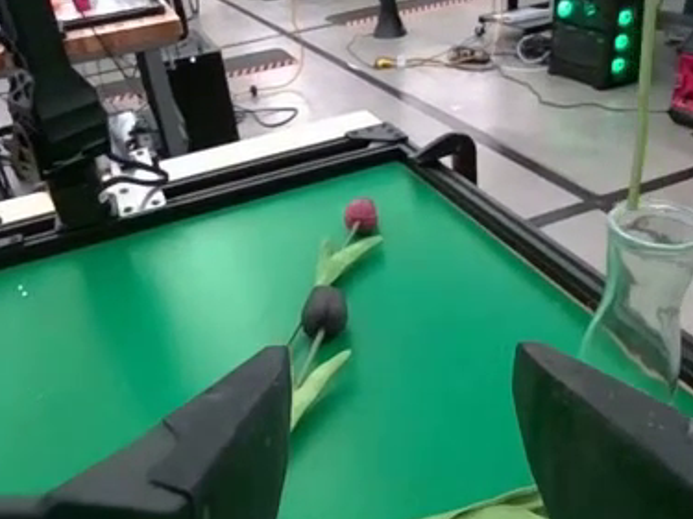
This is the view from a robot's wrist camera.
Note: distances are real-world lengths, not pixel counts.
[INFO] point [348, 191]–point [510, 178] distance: 217.1cm
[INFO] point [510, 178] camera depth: 269.4cm
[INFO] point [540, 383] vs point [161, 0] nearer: point [540, 383]
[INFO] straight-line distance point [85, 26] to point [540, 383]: 207.4cm
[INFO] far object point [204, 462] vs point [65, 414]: point [65, 414]
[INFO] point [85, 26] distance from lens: 184.3cm
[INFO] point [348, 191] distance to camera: 67.2cm
